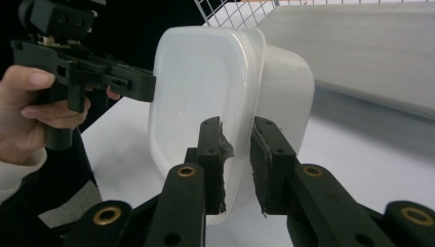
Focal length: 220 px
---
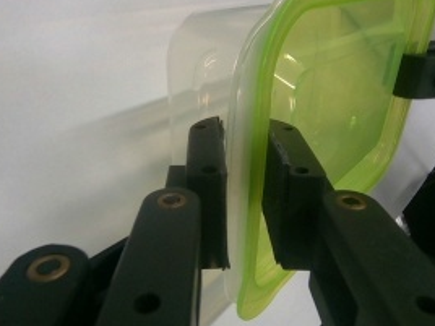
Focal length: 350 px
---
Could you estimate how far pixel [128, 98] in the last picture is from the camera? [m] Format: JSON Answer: {"value_m": 0.159}
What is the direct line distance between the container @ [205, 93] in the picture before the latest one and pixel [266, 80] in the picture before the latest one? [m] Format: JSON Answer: {"value_m": 0.039}
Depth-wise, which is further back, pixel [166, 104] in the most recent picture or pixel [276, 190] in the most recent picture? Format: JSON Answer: {"value": "pixel [166, 104] in the most recent picture"}
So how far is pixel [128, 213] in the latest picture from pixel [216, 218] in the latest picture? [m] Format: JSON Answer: {"value_m": 0.074}
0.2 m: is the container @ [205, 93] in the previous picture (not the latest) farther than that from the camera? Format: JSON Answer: {"value": false}
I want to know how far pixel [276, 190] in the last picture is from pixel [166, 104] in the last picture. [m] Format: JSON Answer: {"value_m": 0.099}
